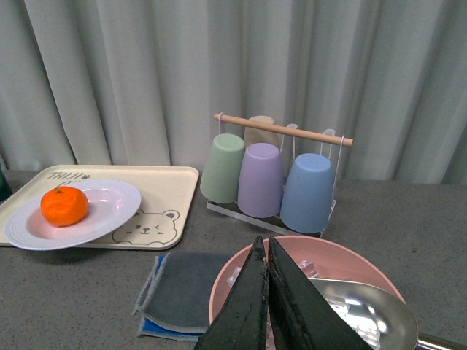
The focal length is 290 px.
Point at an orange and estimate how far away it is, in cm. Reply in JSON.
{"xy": [63, 205], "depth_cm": 50.9}
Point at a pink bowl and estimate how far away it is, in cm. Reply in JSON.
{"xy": [350, 265], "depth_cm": 34.9}
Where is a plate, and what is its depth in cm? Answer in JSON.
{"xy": [110, 208], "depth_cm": 57.0}
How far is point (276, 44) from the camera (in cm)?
55.2
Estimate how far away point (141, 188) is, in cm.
65.2
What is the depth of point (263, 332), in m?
0.06
